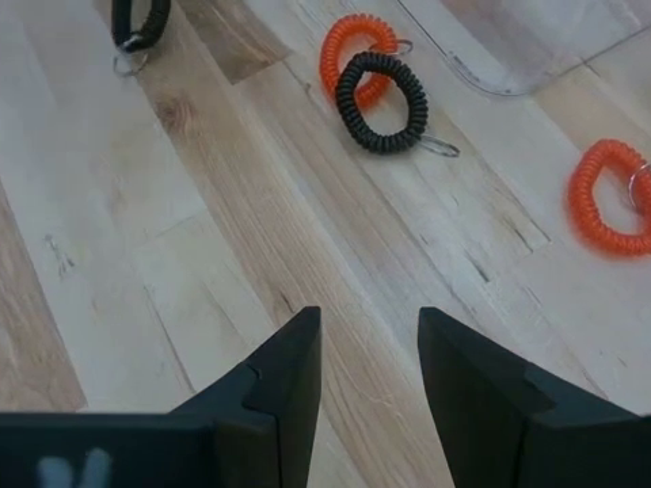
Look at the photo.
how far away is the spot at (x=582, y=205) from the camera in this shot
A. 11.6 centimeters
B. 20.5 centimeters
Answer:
B
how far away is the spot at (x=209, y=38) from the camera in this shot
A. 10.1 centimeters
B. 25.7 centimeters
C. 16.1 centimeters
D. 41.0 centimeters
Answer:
B
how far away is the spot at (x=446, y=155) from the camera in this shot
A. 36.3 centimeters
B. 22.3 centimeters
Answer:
B
